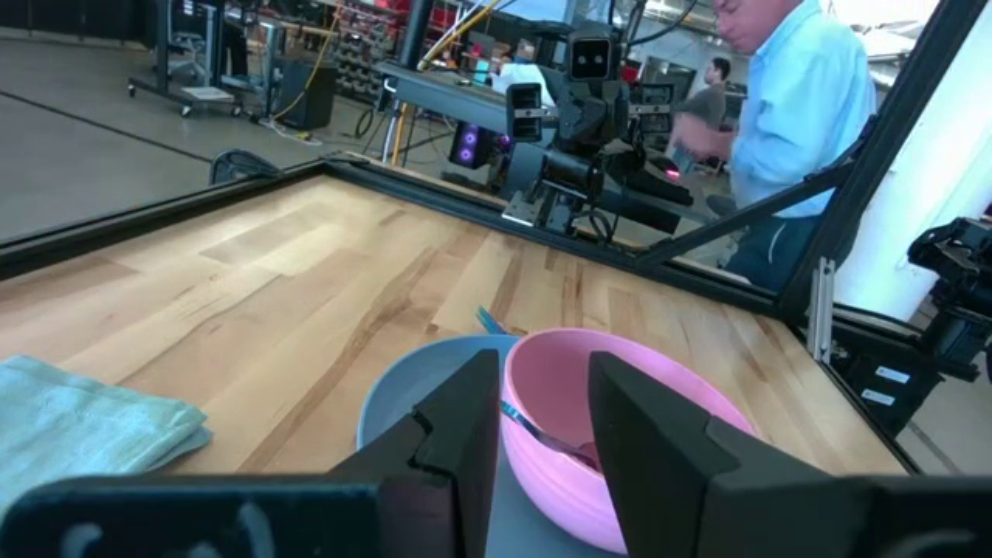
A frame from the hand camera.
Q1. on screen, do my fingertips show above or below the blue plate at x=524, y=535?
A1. The fingertips appear above the blue plate at x=524, y=535 in the picture.

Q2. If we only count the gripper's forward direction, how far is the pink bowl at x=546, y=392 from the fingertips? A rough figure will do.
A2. Estimated 19 cm.

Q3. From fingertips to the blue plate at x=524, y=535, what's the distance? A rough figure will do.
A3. The gap is 21 cm.

